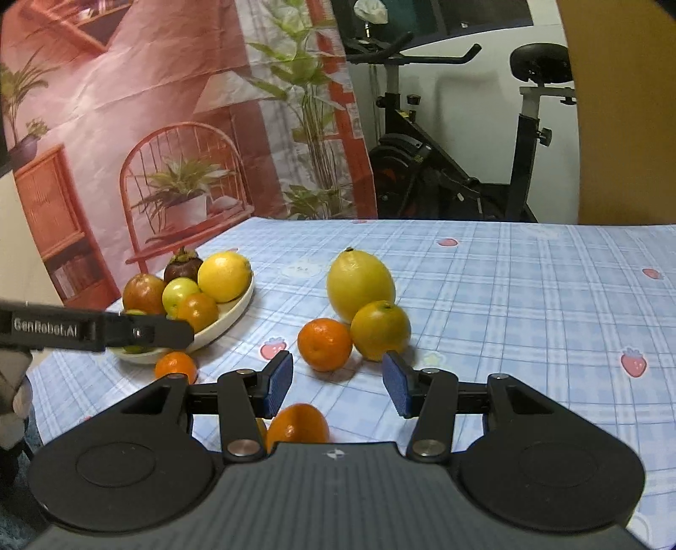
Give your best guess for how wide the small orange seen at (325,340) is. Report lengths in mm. Around 39 mm across.
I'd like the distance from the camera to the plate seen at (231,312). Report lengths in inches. Maybe 11.4 in.
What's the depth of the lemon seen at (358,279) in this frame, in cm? I'd say 24.4 cm.
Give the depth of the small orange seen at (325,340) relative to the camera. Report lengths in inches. I'd say 8.5 in.
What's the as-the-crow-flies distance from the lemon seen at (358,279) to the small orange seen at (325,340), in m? 0.056 m or so.
